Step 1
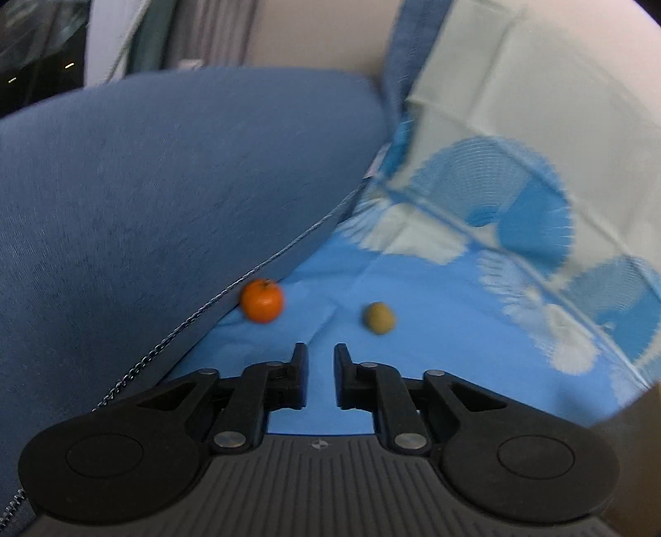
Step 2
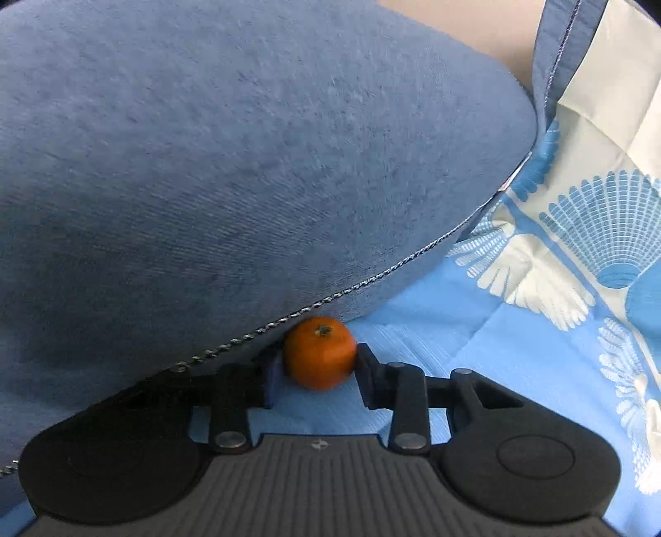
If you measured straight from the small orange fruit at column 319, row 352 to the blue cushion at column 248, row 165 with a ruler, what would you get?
9.0 centimetres
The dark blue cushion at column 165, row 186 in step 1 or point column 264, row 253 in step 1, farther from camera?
point column 264, row 253 in step 1
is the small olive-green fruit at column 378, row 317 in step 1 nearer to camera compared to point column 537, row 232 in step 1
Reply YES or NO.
YES
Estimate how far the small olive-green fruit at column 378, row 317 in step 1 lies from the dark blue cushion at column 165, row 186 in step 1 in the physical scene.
20.4 centimetres
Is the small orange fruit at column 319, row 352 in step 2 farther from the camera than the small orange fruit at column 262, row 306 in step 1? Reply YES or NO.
NO
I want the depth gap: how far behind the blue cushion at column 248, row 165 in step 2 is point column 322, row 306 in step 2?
8.5 centimetres
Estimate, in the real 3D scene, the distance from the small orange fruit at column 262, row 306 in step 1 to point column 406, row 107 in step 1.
34.9 centimetres
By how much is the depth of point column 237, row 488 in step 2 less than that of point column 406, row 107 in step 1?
34.4 centimetres
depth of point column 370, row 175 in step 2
9.7 centimetres
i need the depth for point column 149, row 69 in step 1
45.2 centimetres
